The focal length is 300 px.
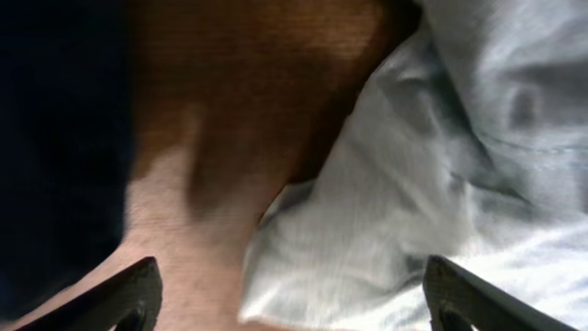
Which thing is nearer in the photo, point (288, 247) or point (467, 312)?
point (467, 312)

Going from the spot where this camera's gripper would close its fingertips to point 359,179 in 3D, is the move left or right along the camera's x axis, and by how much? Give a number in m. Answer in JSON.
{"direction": "right", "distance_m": 0.020}

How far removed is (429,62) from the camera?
75 mm

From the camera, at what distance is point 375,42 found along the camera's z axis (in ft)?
0.262

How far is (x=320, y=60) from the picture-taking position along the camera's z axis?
82mm

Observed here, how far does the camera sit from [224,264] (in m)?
0.117

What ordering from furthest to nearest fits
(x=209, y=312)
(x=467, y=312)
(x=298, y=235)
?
(x=209, y=312) → (x=298, y=235) → (x=467, y=312)

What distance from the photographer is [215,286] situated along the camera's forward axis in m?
0.122

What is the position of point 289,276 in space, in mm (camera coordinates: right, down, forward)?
(-2, 36, 97)

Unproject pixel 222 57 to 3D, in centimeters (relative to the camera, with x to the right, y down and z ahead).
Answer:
(-2.0, -2.9, 8.1)

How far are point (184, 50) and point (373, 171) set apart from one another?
0.061m

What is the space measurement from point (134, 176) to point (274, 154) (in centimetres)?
4.7

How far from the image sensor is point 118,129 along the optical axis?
0.253 feet

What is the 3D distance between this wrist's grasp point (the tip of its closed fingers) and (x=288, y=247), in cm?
0.8

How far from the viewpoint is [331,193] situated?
9.0 cm

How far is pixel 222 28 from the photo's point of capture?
0.077 meters

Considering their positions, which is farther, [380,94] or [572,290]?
[572,290]

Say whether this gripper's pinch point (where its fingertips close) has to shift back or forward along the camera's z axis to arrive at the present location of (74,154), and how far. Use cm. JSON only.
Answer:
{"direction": "back", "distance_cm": 2.7}

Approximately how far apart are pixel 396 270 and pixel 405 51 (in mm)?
68

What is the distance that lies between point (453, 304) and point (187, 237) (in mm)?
88

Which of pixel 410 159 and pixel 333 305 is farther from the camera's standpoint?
pixel 333 305

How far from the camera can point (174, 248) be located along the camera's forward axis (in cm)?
11.3

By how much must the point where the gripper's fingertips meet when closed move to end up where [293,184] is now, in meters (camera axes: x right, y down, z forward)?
(0.001, -0.028, 0.005)

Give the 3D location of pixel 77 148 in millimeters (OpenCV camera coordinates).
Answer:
(-51, -4, 69)

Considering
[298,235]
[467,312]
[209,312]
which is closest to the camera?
[467,312]

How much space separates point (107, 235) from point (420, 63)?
9.1cm
